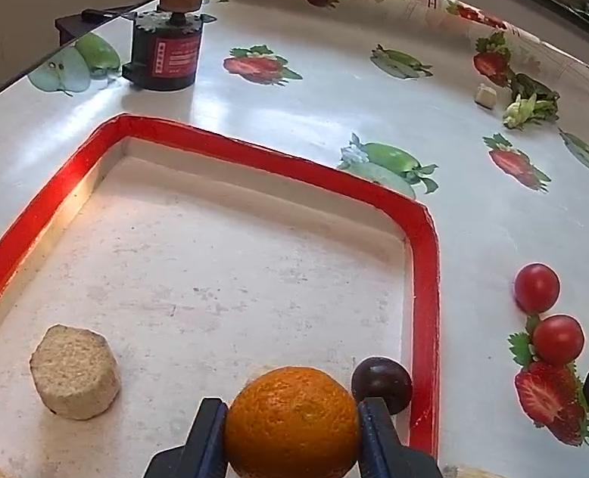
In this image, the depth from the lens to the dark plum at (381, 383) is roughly 7.6 inches.
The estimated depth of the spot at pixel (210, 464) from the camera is 3.5 inches.
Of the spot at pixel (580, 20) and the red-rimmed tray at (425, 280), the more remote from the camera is the spot at pixel (580, 20).
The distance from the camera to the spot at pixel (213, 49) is 17.3 inches.
